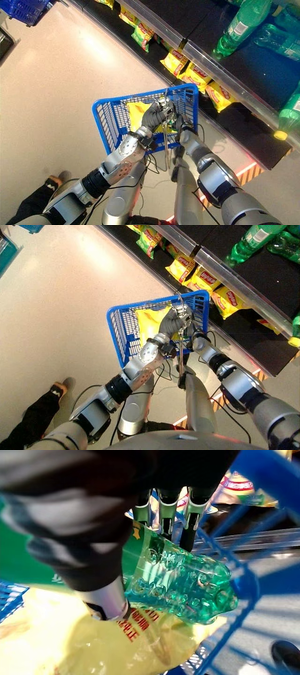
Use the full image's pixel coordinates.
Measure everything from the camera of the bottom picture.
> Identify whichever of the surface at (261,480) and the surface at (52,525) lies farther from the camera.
surface at (261,480)
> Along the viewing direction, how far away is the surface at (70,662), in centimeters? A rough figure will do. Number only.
14
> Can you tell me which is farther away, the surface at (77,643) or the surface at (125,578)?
surface at (77,643)
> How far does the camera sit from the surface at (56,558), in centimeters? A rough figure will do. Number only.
6
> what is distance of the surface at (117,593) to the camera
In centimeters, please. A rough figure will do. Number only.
8
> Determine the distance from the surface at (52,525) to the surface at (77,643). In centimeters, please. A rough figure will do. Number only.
14
